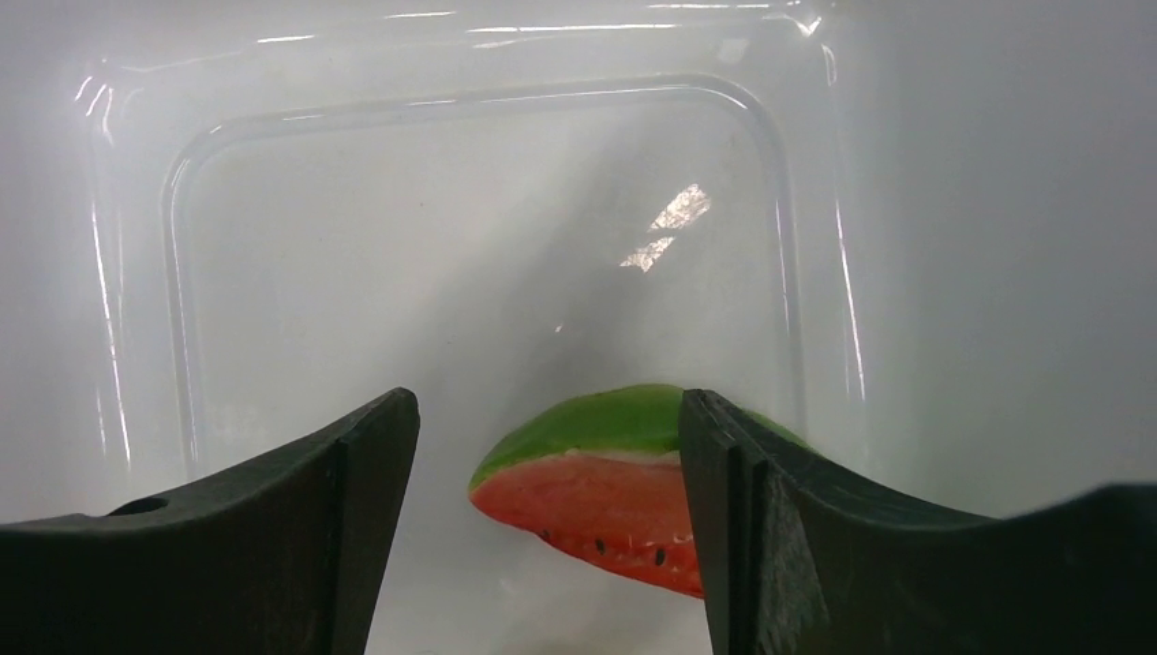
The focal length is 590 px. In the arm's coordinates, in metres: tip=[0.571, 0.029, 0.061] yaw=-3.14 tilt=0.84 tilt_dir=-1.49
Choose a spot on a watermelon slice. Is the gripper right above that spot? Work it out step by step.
Watermelon slice: at (576, 481)
Where the gripper would land: (560, 382)
Error right in the picture ≈ 0.006 m
Error up in the picture ≈ -0.026 m
Picture right, in the arm's axes = (cos(yaw), sin(yaw)) = (cos(-3.14), sin(-3.14)) = (-1.000, -0.002)
Picture up, in the arm's axes = (-sin(yaw), cos(yaw)) = (0.002, -1.000)
Move = error right × picture right + error up × picture up = 0.006 × (-1.000, -0.002) + (-0.026) × (0.002, -1.000) = (-0.006, 0.026) m
Target = tip + move = (0.571, 0.029) + (-0.006, 0.026) = (0.565, 0.055) m
Distance to move = √((-0.006)² + 0.026²) = 0.027 m
Lined up (within 0.02 m)? 0.027 ≥ 0.02, so no
